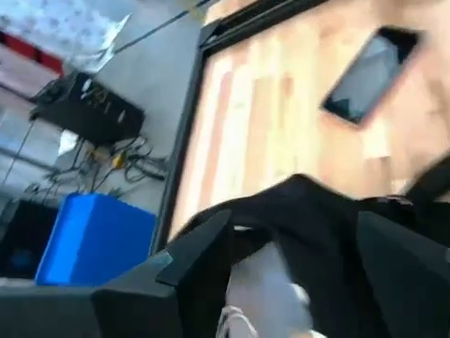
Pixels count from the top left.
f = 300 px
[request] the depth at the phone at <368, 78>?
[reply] About 0.42 m
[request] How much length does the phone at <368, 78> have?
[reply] About 0.15 m
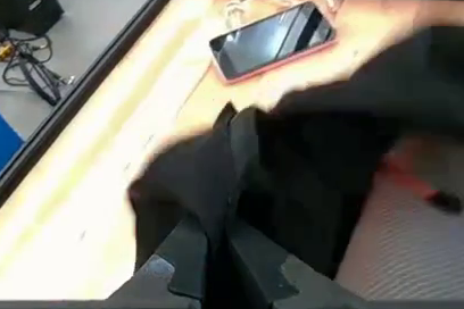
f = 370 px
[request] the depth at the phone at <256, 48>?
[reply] About 0.47 m
